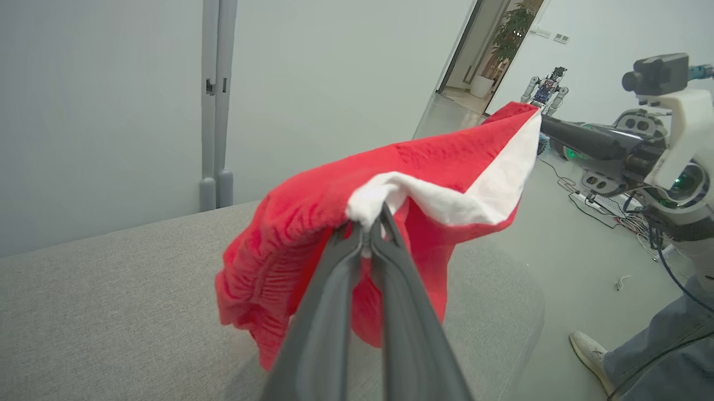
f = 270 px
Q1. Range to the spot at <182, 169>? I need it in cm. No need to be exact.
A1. Roughly 63 cm.

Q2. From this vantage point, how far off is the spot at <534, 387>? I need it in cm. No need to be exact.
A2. Roughly 73 cm.

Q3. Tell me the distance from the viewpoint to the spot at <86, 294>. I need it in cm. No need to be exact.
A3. Roughly 28 cm.

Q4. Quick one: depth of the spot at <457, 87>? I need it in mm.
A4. Roughly 4741 mm.

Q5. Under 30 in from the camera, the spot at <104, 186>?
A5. Yes.

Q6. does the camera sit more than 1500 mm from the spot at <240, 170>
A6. No.

